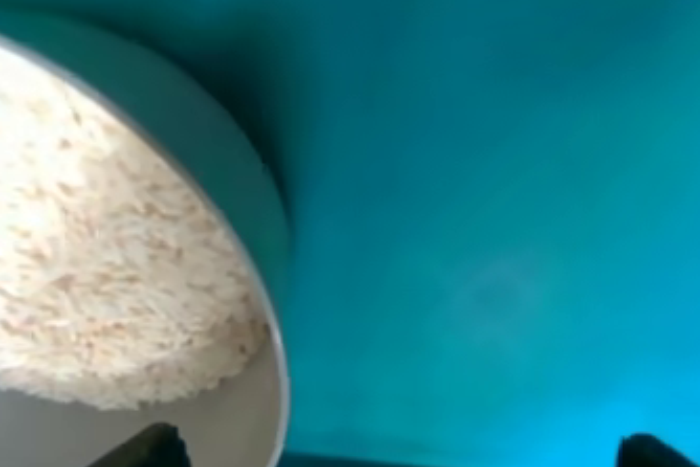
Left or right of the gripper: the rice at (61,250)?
left
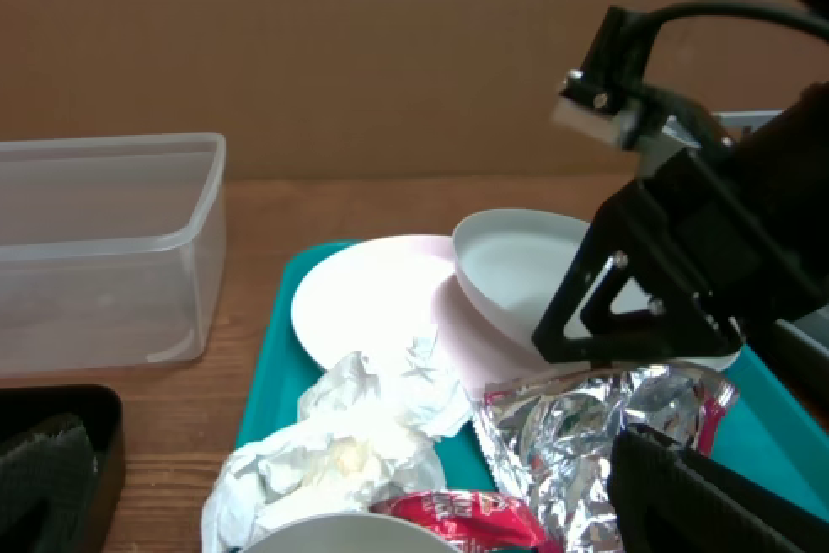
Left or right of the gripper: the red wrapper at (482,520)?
right
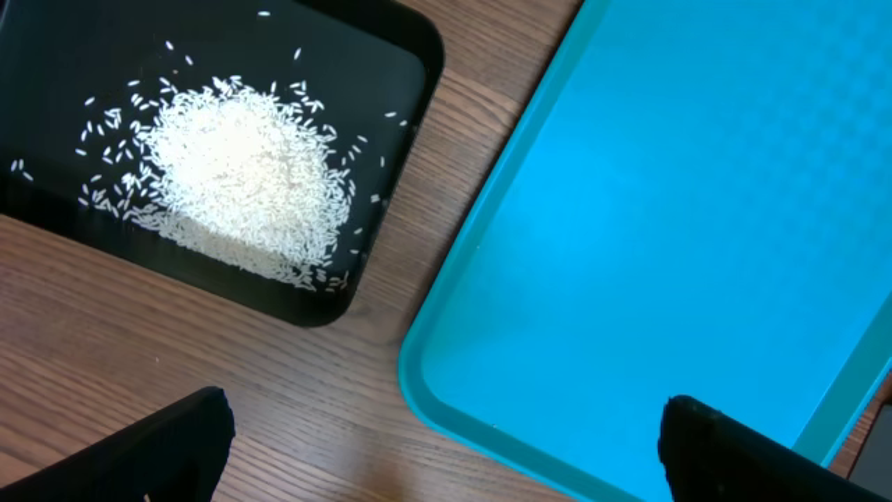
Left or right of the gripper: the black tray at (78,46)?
left
